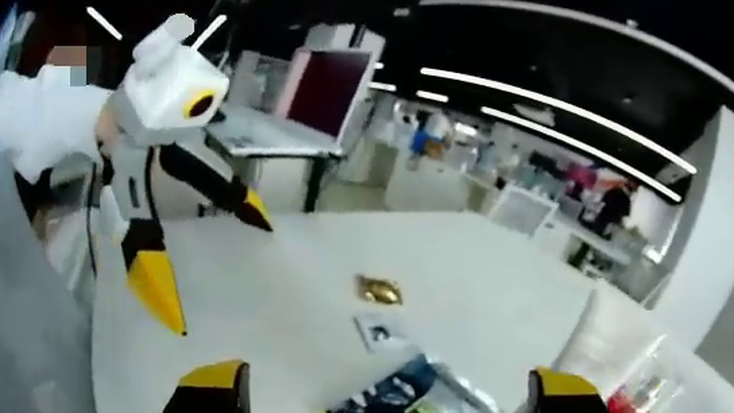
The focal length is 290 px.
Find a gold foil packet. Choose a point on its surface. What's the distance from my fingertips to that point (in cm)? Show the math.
Where the fingertips would meet: at (412, 355), depth ≈ 12.8 cm
Gold foil packet: at (377, 290), depth ≈ 40.3 cm
Forward = object depth - fingertip depth = 40.3 - 12.8 = 27.5 cm
Right of the fingertips ≈ -2.7 cm
Down from the fingertips ≈ 2.0 cm
Straight-line distance = √(forward² + right² + down²) = √(27.5² + (-2.7)² + 2.0²) = 27.7 cm
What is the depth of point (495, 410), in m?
0.249
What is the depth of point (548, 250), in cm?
206.3
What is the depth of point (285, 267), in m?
0.385
